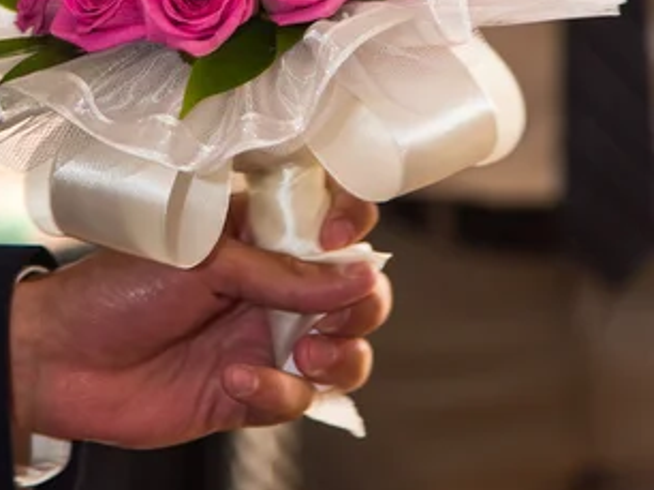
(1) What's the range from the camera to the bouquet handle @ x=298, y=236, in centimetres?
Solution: Approx. 101.3 centimetres
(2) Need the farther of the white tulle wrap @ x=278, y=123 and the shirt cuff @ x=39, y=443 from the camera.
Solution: The shirt cuff
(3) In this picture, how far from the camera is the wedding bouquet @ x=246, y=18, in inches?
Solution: Approx. 36.0 inches
